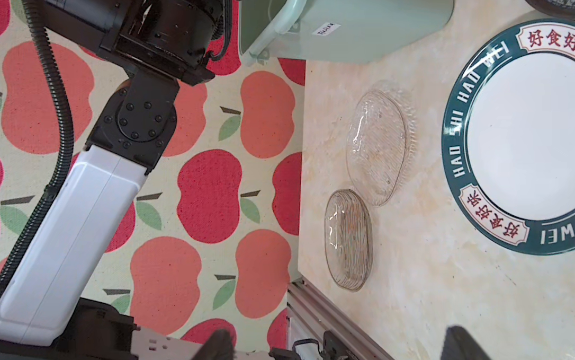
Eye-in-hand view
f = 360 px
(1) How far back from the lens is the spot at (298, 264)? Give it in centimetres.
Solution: Around 80.8 centimetres.
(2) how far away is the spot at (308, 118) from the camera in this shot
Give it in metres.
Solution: Its depth is about 0.754 metres.
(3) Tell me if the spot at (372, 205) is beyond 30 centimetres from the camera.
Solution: yep
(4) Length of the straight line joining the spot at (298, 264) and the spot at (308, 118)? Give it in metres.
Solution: I get 0.301 metres.
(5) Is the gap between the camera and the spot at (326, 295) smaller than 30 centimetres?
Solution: nope
